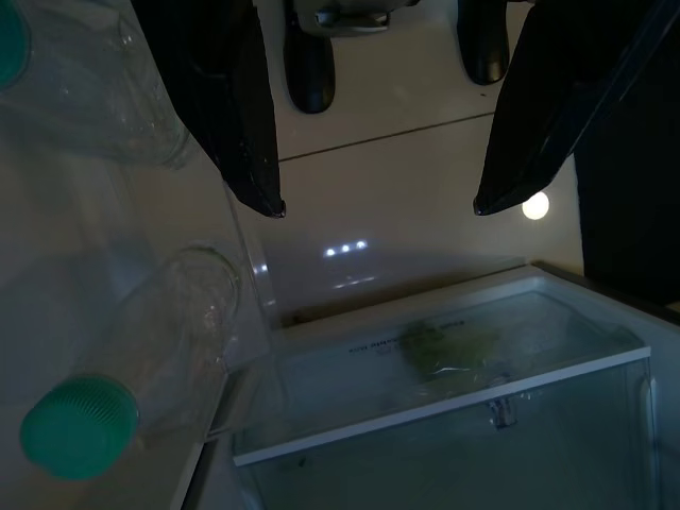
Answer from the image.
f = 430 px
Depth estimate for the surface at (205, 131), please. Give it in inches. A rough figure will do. 3 inches
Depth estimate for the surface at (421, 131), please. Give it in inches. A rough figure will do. 26 inches
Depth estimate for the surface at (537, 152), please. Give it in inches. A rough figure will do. 3 inches
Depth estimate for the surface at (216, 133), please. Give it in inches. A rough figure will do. 3 inches
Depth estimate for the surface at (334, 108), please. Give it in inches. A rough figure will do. 26 inches
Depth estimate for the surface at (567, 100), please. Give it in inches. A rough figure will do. 3 inches
